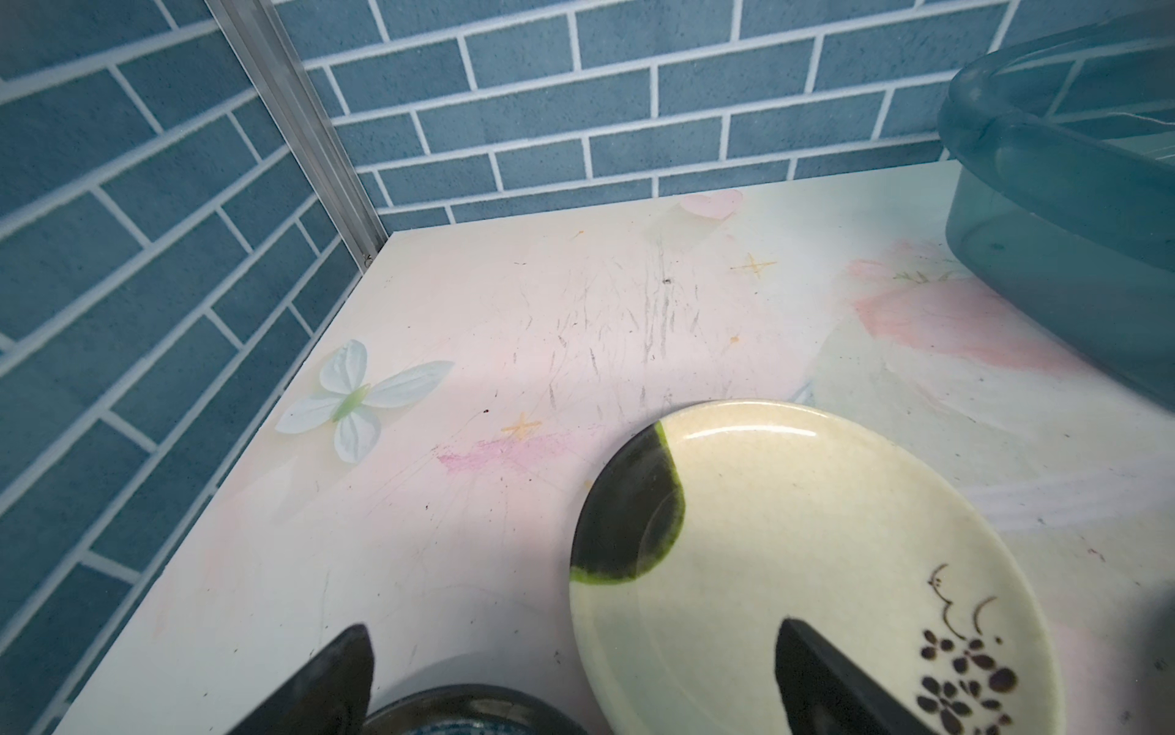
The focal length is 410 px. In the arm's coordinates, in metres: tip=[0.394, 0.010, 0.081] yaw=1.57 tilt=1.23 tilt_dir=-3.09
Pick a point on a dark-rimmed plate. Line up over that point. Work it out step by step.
Dark-rimmed plate: pixel (470, 699)
Where the gripper would land: (600, 685)
Offset right in the picture: about -0.046 m
Offset up in the picture: about -0.003 m
Picture right, in the arm's axes = (cos(yaw), sin(yaw)) = (cos(1.57), sin(1.57)) = (0.001, 1.000)
Picture up, in the arm's axes = (-sin(yaw), cos(yaw)) = (-1.000, 0.001)
Move = offset right * picture right + offset up * picture up = -0.046 * (0.001, 1.000) + (-0.003) * (-1.000, 0.001) = (0.003, -0.046) m
Target = tip + move = (0.394, 0.010) + (0.003, -0.046) = (0.397, -0.036) m
Length of the move = sqrt(0.003^2 + (-0.046)^2) = 0.046 m
Lined up already (within 0.02 m)? 0.046 >= 0.02, so no
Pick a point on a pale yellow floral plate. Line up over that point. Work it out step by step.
Pale yellow floral plate: pixel (795, 559)
Where the gripper would land: (600, 685)
Offset right in the picture: about 0.080 m
Offset up in the picture: about 0.039 m
Picture right, in the arm's axes = (cos(yaw), sin(yaw)) = (cos(1.57), sin(1.57)) = (0.001, 1.000)
Picture up, in the arm's axes = (-sin(yaw), cos(yaw)) = (-1.000, 0.001)
Move = offset right * picture right + offset up * picture up = 0.080 * (0.001, 1.000) + 0.039 * (-1.000, 0.001) = (-0.039, 0.080) m
Target = tip + move = (0.394, 0.010) + (-0.039, 0.080) = (0.355, 0.090) m
Length of the move = sqrt((-0.039)^2 + 0.080^2) = 0.089 m
Lined up already (within 0.02 m)? 0.089 >= 0.02, so no
